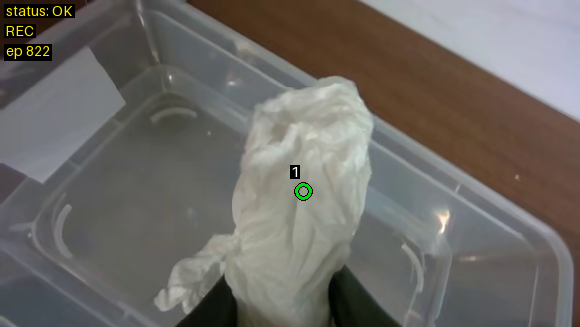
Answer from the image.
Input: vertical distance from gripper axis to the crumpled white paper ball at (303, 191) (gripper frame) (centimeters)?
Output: 2.9 cm up
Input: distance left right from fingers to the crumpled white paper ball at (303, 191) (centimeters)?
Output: 0.5 cm to the right
